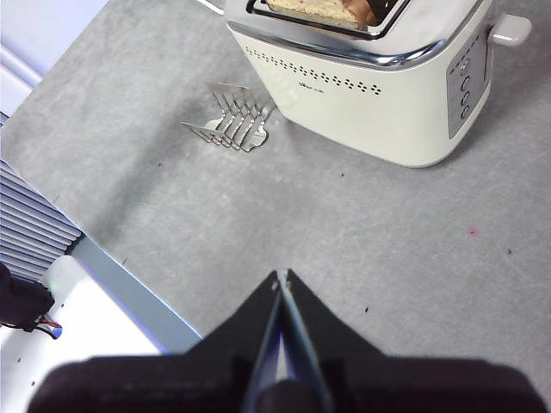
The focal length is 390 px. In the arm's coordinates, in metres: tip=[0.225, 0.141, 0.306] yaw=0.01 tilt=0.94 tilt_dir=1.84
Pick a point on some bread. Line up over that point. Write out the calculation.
Bread: pixel (345, 13)
Going straight down, the gripper lands at: (383, 389)
Offset right in the image: about 0.022 m (as if seen from straight overhead; perspective puts the point's pixel left of the landing spot)
Offset up in the image: about 0.269 m
Image right, in the arm's axes = (cos(yaw), sin(yaw)) = (cos(0.01), sin(0.01)) = (1.000, 0.010)
Image up, in the arm's axes = (-sin(yaw), cos(yaw)) = (-0.010, 1.000)
Move = offset right * image right + offset up * image up = 0.022 * (1.000, 0.010) + 0.269 * (-0.010, 1.000) = (0.019, 0.269) m
Goal = tip + move = (0.225, 0.141) + (0.019, 0.269) = (0.244, 0.410) m
Distance to move = sqrt(0.019^2 + 0.269^2) = 0.270 m
Lined up before the move (within 0.02 m)? 0.270 >= 0.02, so no
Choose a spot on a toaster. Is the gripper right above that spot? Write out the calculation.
Toaster: pixel (394, 89)
Going straight down, the gripper lands at: (383, 389)
Offset right in the image: about 0.051 m
Offset up in the image: about 0.208 m
Image right, in the arm's axes = (cos(yaw), sin(yaw)) = (cos(0.01), sin(0.01)) = (1.000, 0.010)
Image up, in the arm's axes = (-sin(yaw), cos(yaw)) = (-0.010, 1.000)
Move = offset right * image right + offset up * image up = 0.051 * (1.000, 0.010) + 0.208 * (-0.010, 1.000) = (0.049, 0.209) m
Goal = tip + move = (0.225, 0.141) + (0.049, 0.209) = (0.274, 0.350) m
Distance to move = sqrt(0.049^2 + 0.209^2) = 0.215 m
Lined up (within 0.02 m)? 0.215 >= 0.02, so no
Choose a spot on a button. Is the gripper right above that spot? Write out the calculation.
Button: pixel (466, 64)
Going straight down, the gripper lands at: (383, 389)
Offset right in the image: about 0.111 m
Offset up in the image: about 0.234 m
Image right, in the arm's axes = (cos(yaw), sin(yaw)) = (cos(0.01), sin(0.01)) = (1.000, 0.010)
Image up, in the arm's axes = (-sin(yaw), cos(yaw)) = (-0.010, 1.000)
Move = offset right * image right + offset up * image up = 0.111 * (1.000, 0.010) + 0.234 * (-0.010, 1.000) = (0.109, 0.235) m
Goal = tip + move = (0.225, 0.141) + (0.109, 0.235) = (0.334, 0.376) m
Distance to move = sqrt(0.109^2 + 0.235^2) = 0.259 m
Lined up (within 0.02 m)? 0.259 >= 0.02, so no
